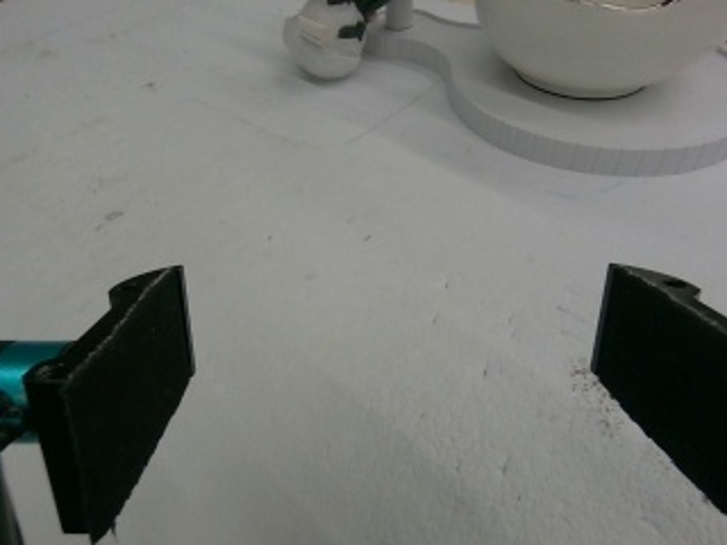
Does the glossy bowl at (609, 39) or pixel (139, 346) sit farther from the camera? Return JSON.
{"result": "glossy bowl at (609, 39)"}
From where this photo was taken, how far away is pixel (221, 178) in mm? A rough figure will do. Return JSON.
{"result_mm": 256}
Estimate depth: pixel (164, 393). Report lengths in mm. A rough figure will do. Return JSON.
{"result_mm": 87}
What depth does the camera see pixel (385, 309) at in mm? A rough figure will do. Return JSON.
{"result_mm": 191}
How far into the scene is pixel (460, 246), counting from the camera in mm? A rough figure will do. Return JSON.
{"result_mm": 214}
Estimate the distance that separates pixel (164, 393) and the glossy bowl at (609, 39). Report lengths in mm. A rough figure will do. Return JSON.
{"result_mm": 239}
